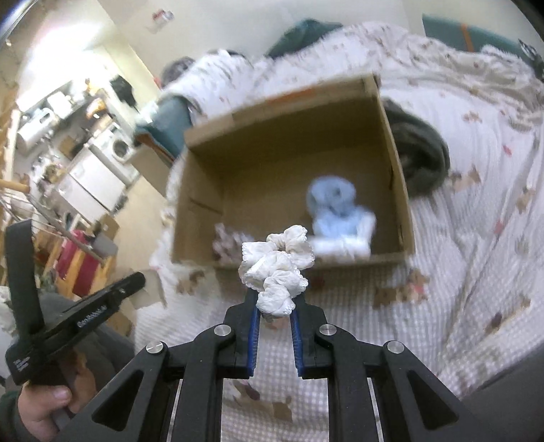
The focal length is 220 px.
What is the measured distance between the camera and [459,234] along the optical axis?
0.22 meters

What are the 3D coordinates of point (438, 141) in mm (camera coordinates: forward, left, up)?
(252, -255, 127)

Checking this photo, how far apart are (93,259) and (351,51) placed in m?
2.11

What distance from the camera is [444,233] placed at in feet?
0.77

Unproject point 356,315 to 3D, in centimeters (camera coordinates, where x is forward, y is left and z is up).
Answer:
(21.6, -9.4, -10.5)

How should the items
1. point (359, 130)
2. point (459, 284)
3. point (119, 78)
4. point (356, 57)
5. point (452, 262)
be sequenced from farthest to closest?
point (119, 78) > point (356, 57) > point (359, 130) > point (452, 262) > point (459, 284)

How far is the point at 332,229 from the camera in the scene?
9.96 inches

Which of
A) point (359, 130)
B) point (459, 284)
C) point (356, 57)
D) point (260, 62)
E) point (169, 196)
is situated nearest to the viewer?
point (459, 284)

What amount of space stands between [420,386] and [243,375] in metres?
0.06

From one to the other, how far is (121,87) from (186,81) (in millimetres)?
2722

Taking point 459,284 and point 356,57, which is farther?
point 356,57

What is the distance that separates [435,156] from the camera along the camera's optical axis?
249mm

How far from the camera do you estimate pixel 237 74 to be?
39.71 inches

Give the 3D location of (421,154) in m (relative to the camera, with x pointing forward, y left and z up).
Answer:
(0.258, -0.219, 0.101)

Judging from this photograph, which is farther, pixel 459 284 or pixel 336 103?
pixel 336 103

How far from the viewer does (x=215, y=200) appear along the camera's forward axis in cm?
38.2

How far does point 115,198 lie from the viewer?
226.5 centimetres

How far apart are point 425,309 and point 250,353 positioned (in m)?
0.21

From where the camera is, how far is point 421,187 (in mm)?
274

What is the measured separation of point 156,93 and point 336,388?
4.06 meters

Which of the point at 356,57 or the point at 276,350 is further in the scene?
the point at 356,57

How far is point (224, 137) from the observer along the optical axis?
0.31 m

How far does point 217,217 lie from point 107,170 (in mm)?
2753
